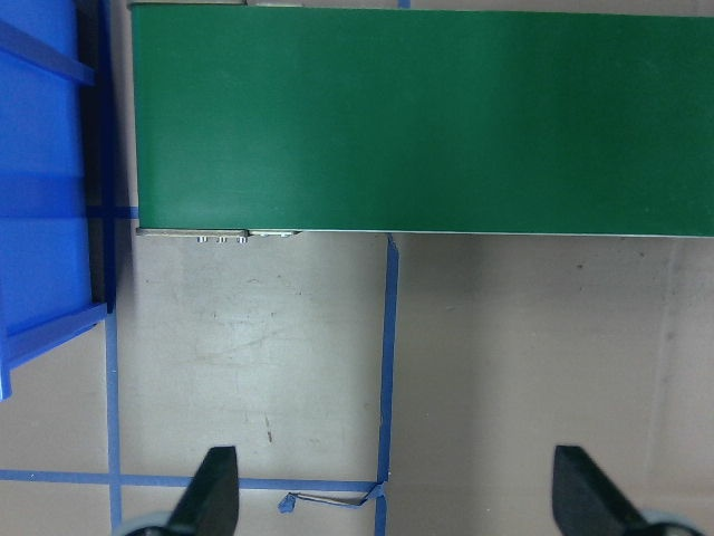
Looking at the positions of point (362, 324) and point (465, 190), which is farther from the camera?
point (362, 324)

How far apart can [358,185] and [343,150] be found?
2.7 centimetres

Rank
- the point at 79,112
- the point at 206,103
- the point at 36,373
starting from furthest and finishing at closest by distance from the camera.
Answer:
the point at 36,373 > the point at 79,112 > the point at 206,103

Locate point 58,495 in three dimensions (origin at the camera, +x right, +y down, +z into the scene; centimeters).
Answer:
(-27.2, 20.3, 46.4)

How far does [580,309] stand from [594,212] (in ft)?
0.373

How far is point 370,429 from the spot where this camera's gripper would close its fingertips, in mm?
311

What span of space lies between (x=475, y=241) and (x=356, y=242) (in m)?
0.101

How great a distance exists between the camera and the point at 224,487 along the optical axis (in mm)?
132

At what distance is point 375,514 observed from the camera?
0.470 m

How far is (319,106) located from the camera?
0.357 metres

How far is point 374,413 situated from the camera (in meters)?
0.458

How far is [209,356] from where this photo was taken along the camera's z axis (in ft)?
1.476

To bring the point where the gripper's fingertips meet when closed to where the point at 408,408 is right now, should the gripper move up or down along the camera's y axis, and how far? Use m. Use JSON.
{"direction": "down", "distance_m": 0.065}

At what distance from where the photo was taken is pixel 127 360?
17.68 inches

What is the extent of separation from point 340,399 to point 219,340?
0.118 meters

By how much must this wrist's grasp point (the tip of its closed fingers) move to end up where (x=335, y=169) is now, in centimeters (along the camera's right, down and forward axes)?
(-3.0, -12.8, 20.2)

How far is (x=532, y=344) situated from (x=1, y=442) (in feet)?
1.566

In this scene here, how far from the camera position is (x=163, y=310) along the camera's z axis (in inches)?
17.47

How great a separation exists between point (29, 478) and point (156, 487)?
115 mm

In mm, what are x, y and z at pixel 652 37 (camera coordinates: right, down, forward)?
(200, -159, 353)

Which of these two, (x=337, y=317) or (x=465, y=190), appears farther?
(x=337, y=317)

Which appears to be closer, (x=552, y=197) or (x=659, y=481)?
(x=552, y=197)

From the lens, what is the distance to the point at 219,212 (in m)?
0.363

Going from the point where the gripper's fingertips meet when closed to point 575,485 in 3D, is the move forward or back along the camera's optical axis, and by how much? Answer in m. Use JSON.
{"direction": "back", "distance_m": 0.030}

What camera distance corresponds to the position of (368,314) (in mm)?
446

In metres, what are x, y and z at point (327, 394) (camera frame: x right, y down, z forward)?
(-0.029, 0.110, 0.455)

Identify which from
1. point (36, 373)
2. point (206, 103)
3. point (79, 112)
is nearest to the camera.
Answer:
point (206, 103)
